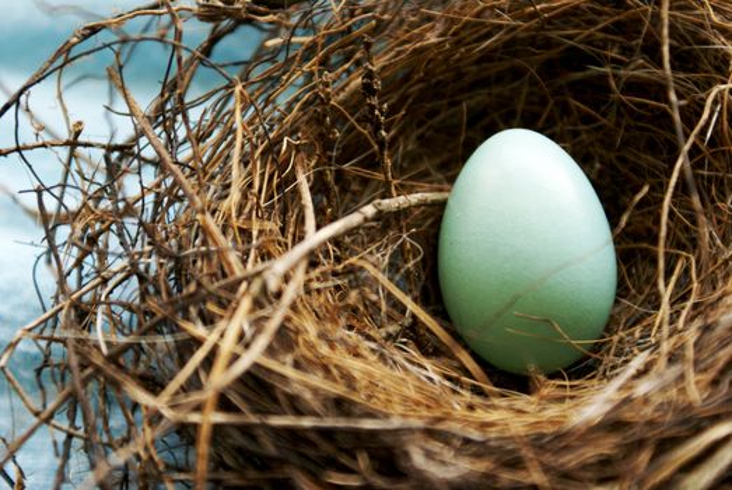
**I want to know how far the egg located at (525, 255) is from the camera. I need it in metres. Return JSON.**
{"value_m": 0.179}

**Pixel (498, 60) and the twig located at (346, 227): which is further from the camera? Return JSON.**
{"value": "pixel (498, 60)"}

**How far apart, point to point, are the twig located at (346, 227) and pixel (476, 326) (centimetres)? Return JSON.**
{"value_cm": 2.9}

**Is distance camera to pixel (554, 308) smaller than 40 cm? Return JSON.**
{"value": true}

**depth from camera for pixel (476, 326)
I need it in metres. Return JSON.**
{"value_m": 0.184}

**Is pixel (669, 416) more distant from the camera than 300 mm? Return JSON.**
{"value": false}

